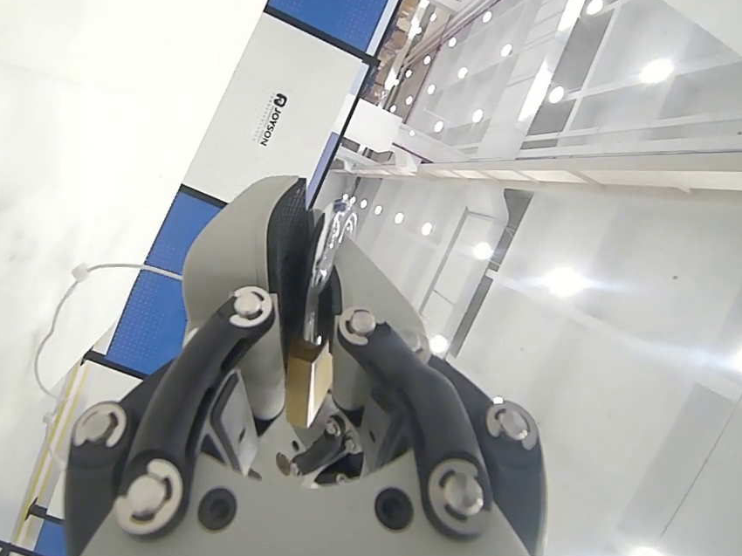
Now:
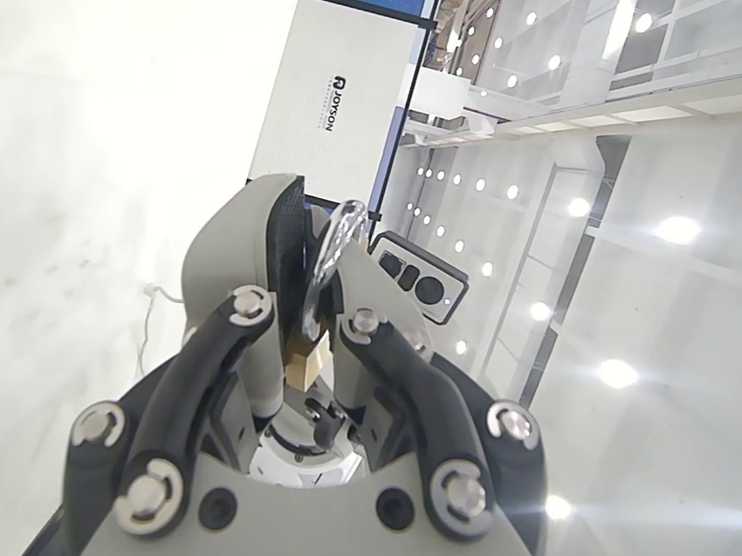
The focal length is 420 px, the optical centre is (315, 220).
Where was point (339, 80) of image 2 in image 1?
[280, 98]
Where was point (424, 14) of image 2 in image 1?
[369, 51]
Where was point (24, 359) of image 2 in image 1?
out of view
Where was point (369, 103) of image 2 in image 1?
[307, 124]
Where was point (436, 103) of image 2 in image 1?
[368, 135]
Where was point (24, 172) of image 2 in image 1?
out of view
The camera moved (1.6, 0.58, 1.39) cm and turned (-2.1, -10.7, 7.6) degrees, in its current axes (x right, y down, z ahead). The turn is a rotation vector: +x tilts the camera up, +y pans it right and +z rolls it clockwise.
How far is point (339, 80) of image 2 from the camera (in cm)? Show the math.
Same point in image 1: (280, 98)
Lens distortion: small
Corrected for the turn = (280, 98) rotated by (2.1, 10.7, -7.6) degrees = (341, 82)
Parallax in x = 341 - 339 = 2 px, too small to triangulate
Depth ~ 304.6 cm
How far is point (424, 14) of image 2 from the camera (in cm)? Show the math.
Same point in image 1: (369, 51)
Lens distortion: small
Corrected for the turn = (369, 51) rotated by (2.1, 10.7, -7.6) degrees = (427, 15)
Parallax in x = 427 - 424 = 3 px, too small to triangulate
Depth ~ 291.1 cm
